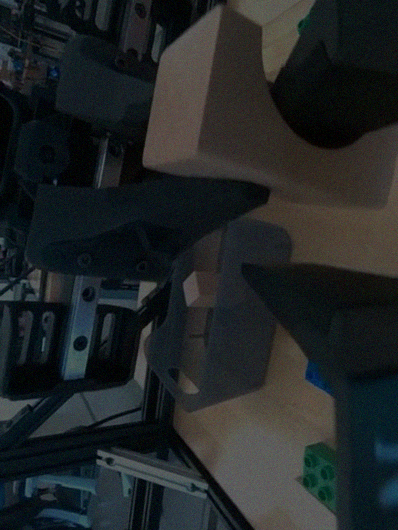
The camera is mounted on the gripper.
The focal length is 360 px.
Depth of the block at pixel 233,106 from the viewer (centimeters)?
The camera is 7 cm from the block at pixel 233,106.
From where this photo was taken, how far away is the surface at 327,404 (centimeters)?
Roughly 30 cm.
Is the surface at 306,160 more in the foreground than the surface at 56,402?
Yep.
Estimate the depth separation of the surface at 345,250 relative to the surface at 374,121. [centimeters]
It's 22 cm deeper.
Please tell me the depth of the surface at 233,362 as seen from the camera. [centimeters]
Close to 34 cm.
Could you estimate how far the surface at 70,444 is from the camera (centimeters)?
Maybe 47 cm.
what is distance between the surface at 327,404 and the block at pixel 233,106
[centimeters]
About 29 cm.
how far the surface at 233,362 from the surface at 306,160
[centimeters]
~28 cm
